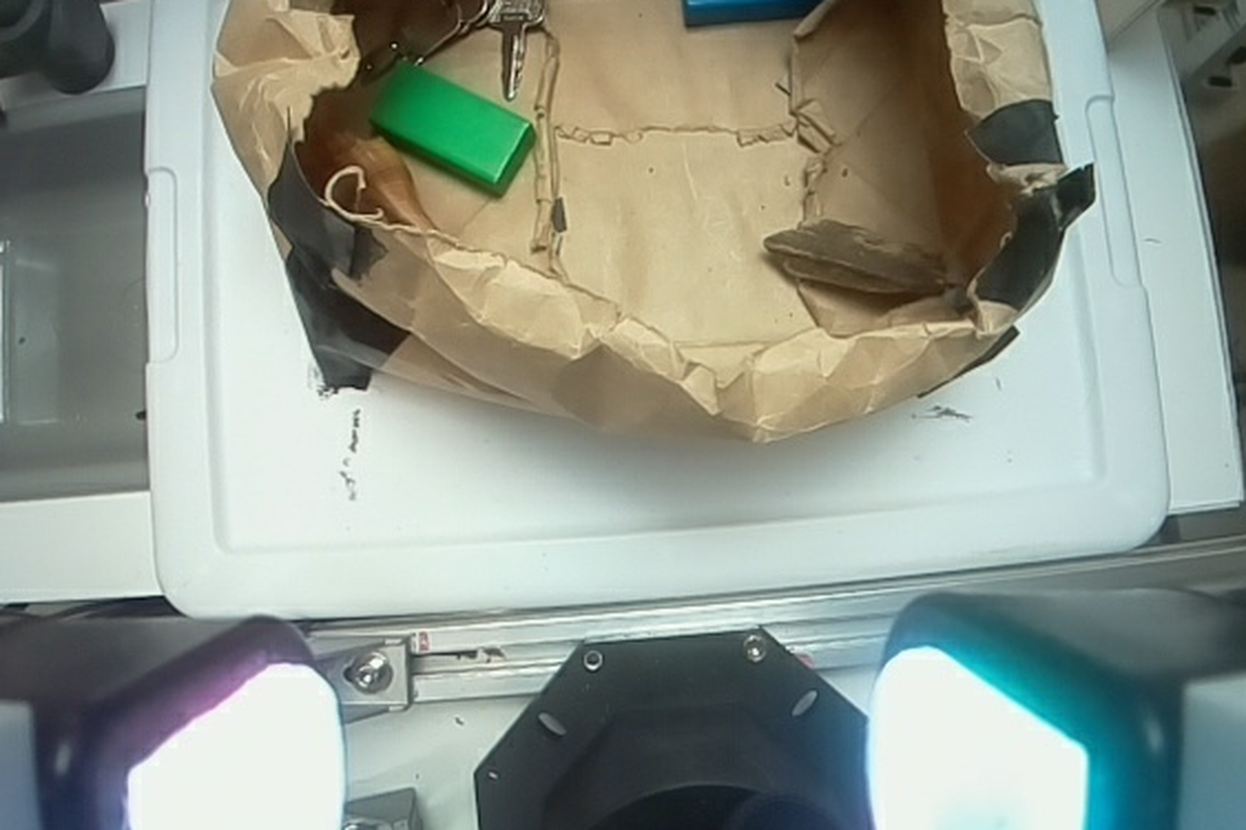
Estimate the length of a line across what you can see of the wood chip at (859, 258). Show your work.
Actual span ≈ 2.4 cm
Edge pixels: (851, 291), (867, 228)
Span in pixels = √((867 - 851)² + (291 - 228)²) = 65 px
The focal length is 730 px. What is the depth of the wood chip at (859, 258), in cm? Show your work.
Distance = focal length × actual span / span in pixels = 730 × 2.4 / 65 = 27.0 cm
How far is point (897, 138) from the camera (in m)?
0.30
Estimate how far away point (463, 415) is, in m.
0.30
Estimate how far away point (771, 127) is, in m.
0.30
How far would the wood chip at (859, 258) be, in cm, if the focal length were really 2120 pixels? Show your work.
Distance = focal length × actual span / span in pixels = 2120 × 2.4 / 65 = 78.3 cm
